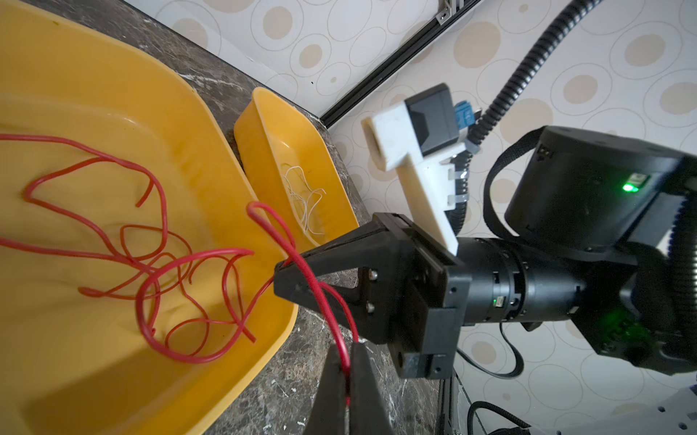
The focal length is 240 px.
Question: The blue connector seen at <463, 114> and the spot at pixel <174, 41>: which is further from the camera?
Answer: The spot at pixel <174, 41> sits farther back.

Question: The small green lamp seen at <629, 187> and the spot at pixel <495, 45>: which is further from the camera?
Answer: The spot at pixel <495, 45> sits farther back.

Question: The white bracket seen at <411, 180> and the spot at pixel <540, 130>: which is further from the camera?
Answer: The spot at pixel <540, 130> sits farther back.

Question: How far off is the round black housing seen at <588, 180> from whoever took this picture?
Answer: I'd estimate 12.5 cm.

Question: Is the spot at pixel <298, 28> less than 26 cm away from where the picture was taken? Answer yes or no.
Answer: no

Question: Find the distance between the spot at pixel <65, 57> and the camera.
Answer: The camera is 16.5 cm from the spot at pixel <65, 57>.

